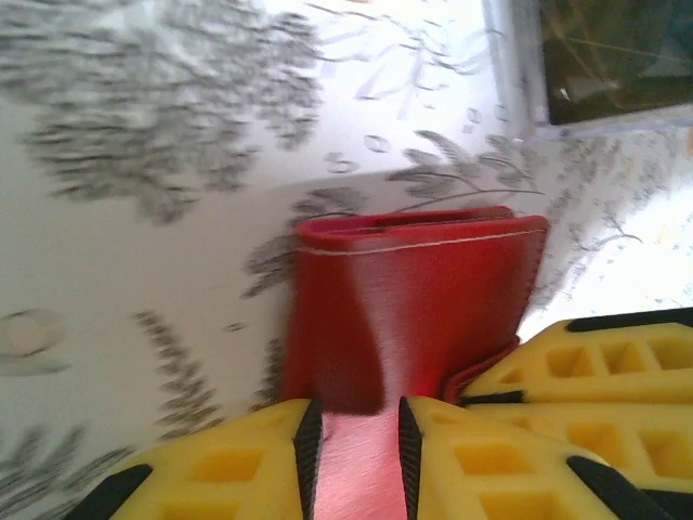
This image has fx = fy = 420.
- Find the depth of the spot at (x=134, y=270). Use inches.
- 2.7 in
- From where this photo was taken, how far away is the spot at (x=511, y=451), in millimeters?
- 69 mm
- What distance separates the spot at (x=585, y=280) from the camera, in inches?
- 7.7 in
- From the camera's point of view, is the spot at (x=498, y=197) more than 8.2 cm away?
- yes
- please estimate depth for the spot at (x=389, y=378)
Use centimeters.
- 9.8 cm
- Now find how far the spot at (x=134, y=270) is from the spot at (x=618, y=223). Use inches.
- 8.4 in
